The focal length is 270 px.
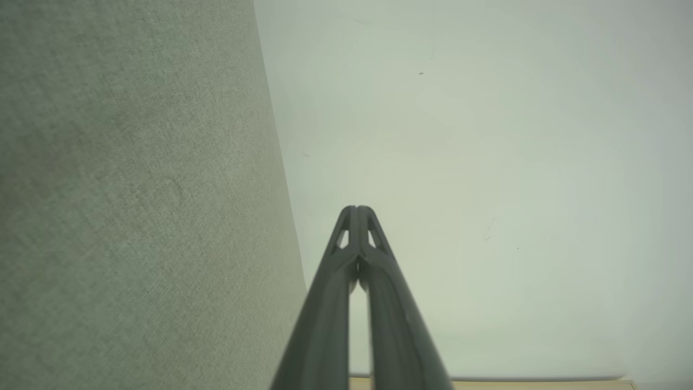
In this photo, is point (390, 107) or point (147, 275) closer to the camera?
point (147, 275)

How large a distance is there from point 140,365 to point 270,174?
251 mm

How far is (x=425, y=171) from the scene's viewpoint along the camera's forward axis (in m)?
0.58

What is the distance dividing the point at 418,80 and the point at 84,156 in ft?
1.68

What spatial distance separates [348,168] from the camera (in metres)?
0.61

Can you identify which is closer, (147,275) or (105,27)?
(105,27)

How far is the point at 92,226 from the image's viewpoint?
0.395 ft

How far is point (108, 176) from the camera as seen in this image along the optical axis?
5.02 inches

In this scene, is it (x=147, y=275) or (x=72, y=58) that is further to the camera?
(x=147, y=275)

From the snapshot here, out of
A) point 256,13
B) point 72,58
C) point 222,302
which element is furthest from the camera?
point 256,13

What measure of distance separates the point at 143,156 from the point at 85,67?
0.160 feet

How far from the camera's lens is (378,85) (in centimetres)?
51.4

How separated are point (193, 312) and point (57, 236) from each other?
111mm

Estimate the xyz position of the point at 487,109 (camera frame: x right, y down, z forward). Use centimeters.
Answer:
(27.1, -18.6, 50.4)

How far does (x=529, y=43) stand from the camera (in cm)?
43.6

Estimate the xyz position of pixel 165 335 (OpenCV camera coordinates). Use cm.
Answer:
(-12.0, 8.6, 16.7)

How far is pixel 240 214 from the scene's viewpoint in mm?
261

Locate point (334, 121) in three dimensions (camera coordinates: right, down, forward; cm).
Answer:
(-2.9, -17.9, 55.8)

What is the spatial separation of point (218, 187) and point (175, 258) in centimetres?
7.1

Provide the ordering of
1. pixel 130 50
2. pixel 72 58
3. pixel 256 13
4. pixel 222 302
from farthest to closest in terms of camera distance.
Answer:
pixel 256 13 > pixel 222 302 > pixel 130 50 > pixel 72 58

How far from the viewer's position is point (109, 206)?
0.420ft

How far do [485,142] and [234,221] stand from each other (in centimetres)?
50.5

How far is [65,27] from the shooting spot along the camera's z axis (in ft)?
0.34
